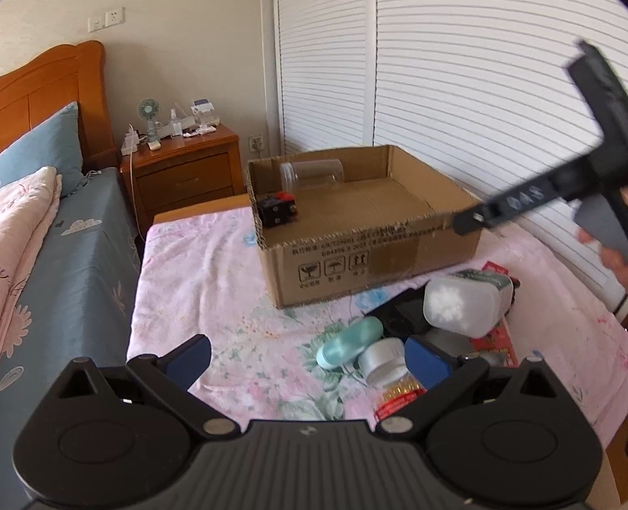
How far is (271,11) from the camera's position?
3.709 feet

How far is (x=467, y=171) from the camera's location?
2.026 ft

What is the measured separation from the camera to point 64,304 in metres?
0.413

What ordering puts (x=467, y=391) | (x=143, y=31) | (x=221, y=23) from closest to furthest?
1. (x=467, y=391)
2. (x=143, y=31)
3. (x=221, y=23)

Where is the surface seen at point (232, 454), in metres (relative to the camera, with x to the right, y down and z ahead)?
(-0.016, 0.039, 0.048)

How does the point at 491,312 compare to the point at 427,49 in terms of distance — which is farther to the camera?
the point at 427,49

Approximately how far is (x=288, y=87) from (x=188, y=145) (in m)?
0.601

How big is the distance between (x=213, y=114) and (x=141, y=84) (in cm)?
41.6

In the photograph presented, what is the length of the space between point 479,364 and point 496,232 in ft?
1.285

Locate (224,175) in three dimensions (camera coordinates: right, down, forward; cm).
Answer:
(-36.2, -32.4, 115.6)

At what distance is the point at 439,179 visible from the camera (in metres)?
0.379

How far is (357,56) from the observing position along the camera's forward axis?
794 mm

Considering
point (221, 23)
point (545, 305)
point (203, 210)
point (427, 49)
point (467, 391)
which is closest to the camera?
point (467, 391)

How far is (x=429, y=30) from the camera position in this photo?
52.7 cm

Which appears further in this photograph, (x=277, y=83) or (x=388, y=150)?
(x=277, y=83)

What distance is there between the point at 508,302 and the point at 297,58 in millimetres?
1304

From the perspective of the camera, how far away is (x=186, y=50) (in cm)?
108.9

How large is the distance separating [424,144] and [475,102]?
0.649ft

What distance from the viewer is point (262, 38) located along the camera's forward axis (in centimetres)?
123.1

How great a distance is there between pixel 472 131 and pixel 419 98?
6.99 inches

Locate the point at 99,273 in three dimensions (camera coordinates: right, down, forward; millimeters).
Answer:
(-458, 35, 527)

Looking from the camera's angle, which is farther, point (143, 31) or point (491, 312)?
point (143, 31)

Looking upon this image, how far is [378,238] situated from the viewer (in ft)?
0.905
